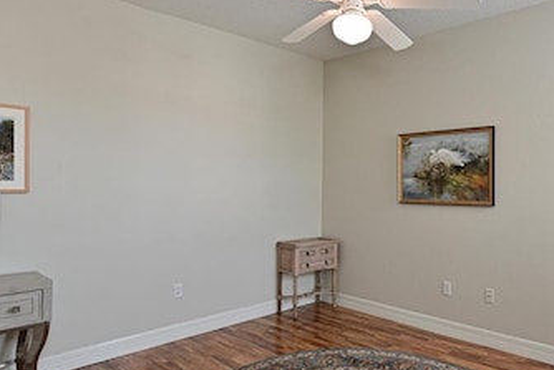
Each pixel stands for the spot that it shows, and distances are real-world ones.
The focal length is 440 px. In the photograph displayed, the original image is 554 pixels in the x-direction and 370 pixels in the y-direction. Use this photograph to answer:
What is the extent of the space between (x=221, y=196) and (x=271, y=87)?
125cm

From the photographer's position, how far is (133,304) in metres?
3.86

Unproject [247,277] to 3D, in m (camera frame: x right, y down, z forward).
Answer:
(-0.24, 0.94, 4.53)

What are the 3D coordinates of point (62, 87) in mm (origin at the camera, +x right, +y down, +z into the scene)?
(-1480, -702, 3553)

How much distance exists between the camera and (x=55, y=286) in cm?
352

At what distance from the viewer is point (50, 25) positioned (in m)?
3.50

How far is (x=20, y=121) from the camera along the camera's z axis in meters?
3.39

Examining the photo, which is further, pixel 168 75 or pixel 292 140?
pixel 292 140

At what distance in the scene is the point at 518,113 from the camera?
3206mm

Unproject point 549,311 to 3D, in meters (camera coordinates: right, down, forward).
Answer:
(2.10, 0.98, 2.99)

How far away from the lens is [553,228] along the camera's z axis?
298 centimetres

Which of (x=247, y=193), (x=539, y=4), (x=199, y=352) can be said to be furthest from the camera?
(x=247, y=193)

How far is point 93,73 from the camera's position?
12.1 ft

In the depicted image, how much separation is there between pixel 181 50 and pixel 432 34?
225 cm

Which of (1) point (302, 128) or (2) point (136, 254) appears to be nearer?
(2) point (136, 254)

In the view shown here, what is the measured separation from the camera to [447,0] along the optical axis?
2130 mm

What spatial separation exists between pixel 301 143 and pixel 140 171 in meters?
1.75

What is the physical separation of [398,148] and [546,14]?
1735 millimetres

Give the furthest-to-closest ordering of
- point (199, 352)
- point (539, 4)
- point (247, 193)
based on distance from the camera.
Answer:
point (247, 193) > point (199, 352) > point (539, 4)

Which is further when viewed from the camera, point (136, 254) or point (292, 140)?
point (292, 140)

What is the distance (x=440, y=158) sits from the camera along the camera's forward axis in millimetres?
3806

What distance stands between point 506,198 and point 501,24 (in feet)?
4.76

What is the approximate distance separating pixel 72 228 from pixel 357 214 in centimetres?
256
